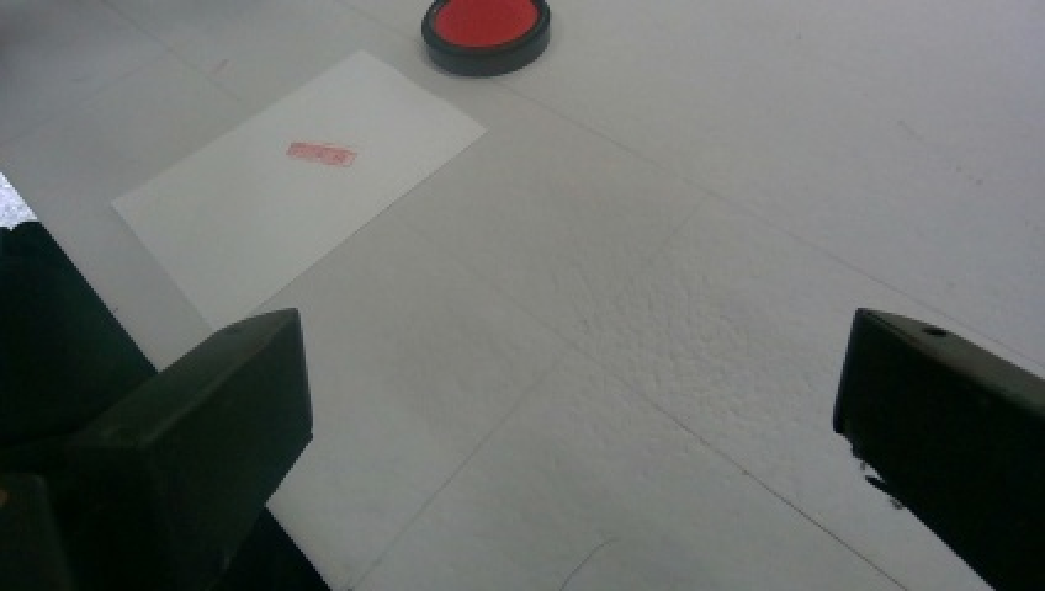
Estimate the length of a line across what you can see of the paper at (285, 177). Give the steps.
Physical size ≈ 14.6 cm
Endpoints: (166, 269), (410, 82)
Size in pixels = √((410 − 166)² + (269 − 82)²) = 307 px
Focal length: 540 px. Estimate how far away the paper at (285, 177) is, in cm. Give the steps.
Distance = focal length × physical size ÷ size in pixels = 540 × 14.6 ÷ 307 = 25.7 cm
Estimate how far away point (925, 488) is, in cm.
7.4
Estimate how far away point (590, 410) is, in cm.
18.1
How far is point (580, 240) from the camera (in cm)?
21.8
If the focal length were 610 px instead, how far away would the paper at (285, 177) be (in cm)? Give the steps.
Distance = focal length × physical size ÷ size in pixels = 610 × 14.6 ÷ 307 = 29.0 cm
